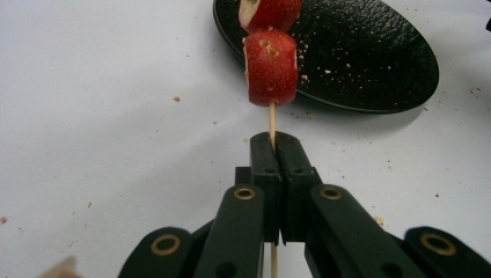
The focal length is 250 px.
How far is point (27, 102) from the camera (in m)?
0.151
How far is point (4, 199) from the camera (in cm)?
12.0
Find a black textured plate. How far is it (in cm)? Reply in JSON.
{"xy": [367, 60], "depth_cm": 23.1}
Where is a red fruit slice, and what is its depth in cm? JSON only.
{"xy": [270, 45], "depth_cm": 9.1}
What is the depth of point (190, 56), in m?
0.202
